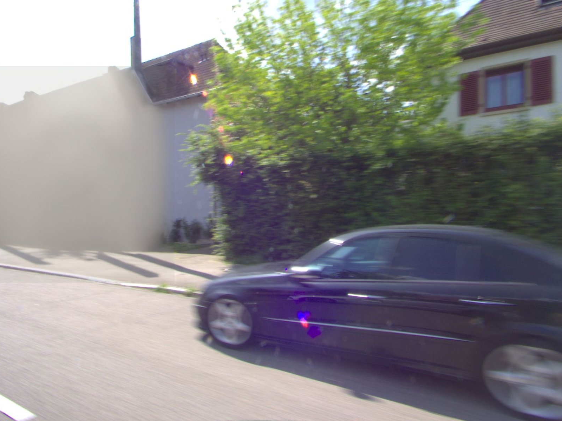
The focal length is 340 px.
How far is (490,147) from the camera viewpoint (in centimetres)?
771

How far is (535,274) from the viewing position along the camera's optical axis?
2.77 m

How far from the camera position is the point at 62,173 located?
71.0 feet

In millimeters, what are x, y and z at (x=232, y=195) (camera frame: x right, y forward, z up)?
(-1537, 10762, 455)

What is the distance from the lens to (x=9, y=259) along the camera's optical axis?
1168 cm

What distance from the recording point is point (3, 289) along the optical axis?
7.06 meters

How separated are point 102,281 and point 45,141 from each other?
1952 cm

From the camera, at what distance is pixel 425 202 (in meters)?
8.49

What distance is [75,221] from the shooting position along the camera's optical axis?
1580 cm

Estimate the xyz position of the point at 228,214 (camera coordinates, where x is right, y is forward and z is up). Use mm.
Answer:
(-1737, 11196, -134)

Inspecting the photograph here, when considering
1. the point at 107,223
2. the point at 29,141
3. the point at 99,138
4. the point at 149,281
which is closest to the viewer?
the point at 149,281

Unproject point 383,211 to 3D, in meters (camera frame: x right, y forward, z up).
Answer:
(2.62, 9.05, -0.04)

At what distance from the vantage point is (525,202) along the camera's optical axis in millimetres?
7249

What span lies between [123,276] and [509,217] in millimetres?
9221

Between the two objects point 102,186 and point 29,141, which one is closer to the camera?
point 102,186

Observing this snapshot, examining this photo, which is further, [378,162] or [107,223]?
[107,223]

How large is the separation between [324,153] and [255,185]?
8.08 feet

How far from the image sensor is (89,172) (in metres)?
20.7

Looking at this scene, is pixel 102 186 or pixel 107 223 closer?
pixel 107 223

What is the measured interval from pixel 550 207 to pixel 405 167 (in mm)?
2983

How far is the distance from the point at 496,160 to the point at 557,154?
4.57ft

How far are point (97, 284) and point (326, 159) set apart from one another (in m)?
6.43

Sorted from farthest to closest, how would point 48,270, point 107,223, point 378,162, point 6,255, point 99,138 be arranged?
1. point 99,138
2. point 107,223
3. point 6,255
4. point 48,270
5. point 378,162
